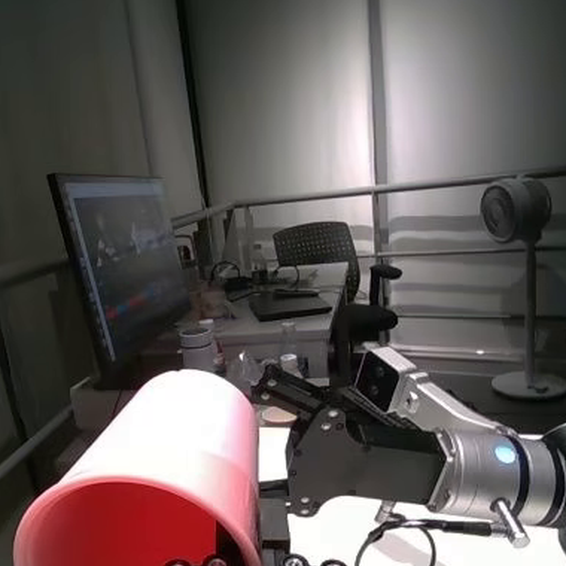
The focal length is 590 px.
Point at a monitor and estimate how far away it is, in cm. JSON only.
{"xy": [113, 218], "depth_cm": 122.5}
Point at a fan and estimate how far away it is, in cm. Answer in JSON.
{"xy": [514, 204], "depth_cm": 241.2}
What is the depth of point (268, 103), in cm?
309.9
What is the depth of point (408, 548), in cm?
53.8
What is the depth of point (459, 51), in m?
2.742
